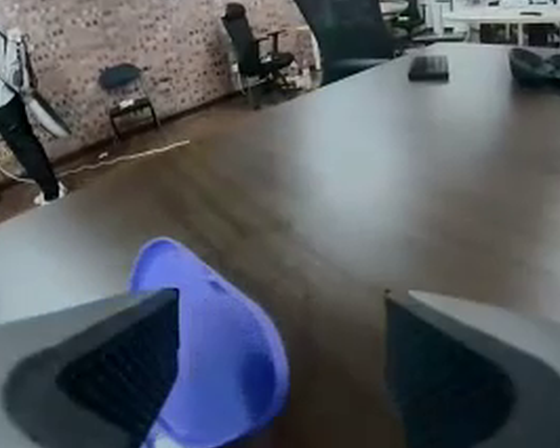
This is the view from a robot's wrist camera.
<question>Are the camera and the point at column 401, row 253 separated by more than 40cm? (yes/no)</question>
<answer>No.</answer>
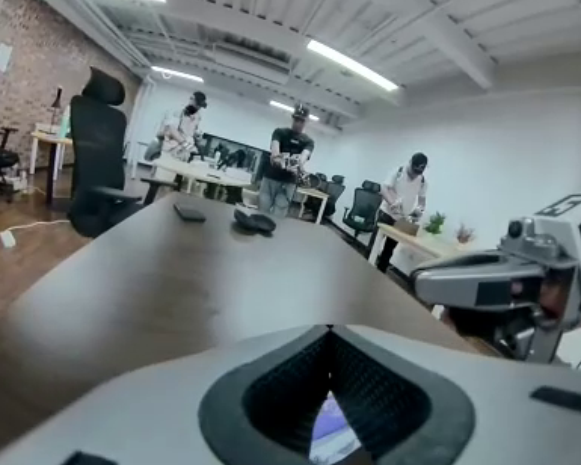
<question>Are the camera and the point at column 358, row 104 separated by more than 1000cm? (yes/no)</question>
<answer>No.</answer>
